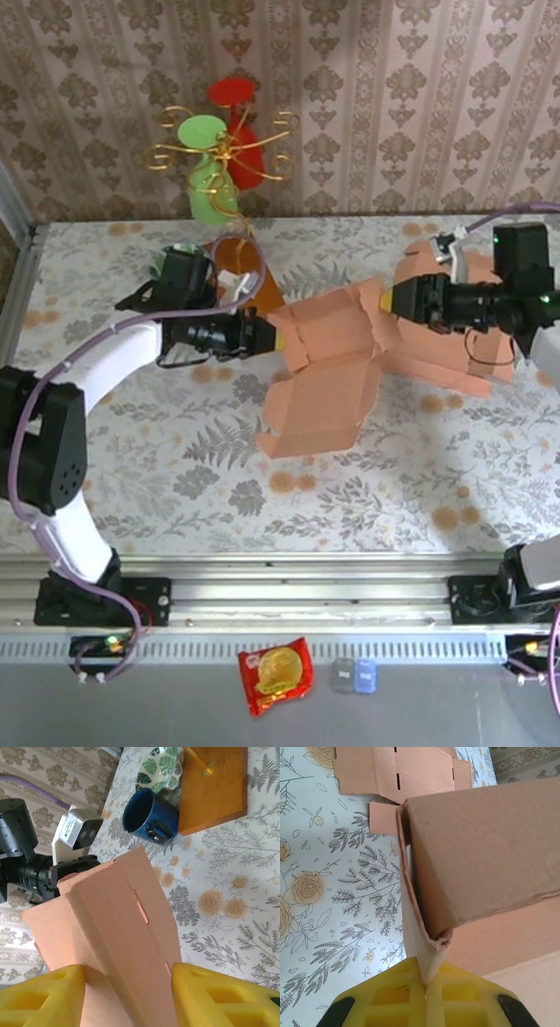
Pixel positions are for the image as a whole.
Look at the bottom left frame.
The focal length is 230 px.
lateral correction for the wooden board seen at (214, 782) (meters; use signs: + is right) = 0.153
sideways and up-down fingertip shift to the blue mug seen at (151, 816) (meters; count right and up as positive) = [0.048, 0.015]
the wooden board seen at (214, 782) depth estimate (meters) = 0.383
